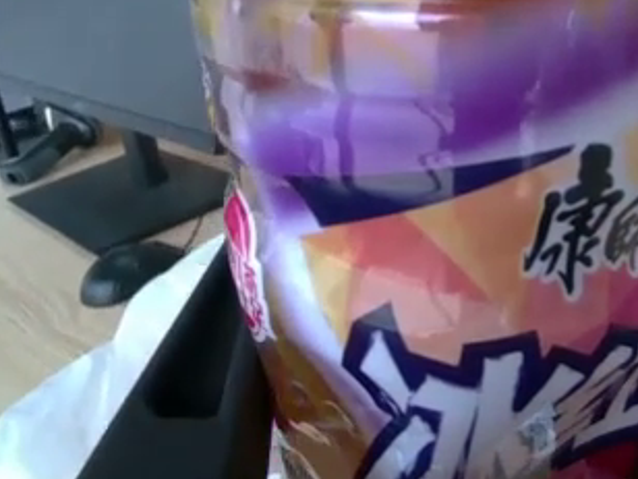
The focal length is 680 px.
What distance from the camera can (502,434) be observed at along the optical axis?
0.07 metres

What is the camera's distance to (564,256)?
64mm

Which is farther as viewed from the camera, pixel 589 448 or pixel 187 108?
pixel 187 108

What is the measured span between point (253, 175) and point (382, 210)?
1.5 centimetres

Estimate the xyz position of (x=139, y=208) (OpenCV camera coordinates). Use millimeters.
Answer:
(-182, -32, 723)

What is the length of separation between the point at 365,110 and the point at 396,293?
0.061 feet

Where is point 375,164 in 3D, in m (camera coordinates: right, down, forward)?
(0.005, -0.007, 0.062)

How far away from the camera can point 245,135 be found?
0.230 feet

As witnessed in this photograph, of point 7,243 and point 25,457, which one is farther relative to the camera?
point 7,243

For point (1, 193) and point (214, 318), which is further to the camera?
point (1, 193)

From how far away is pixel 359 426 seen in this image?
0.08 metres

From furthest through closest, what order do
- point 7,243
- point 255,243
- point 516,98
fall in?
point 7,243
point 255,243
point 516,98

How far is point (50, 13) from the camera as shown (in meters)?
0.74

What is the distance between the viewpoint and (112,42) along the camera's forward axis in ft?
2.12

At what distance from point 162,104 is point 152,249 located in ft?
0.41

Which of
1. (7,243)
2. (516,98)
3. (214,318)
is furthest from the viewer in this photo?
(7,243)

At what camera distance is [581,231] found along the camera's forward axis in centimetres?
6.3

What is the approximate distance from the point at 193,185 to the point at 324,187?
2.303 ft

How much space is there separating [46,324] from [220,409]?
1.698ft

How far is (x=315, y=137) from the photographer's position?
6.4cm

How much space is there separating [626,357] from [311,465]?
43 mm

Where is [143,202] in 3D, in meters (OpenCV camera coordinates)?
(-0.180, -0.039, 0.732)

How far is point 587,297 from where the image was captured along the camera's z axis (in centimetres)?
6.6
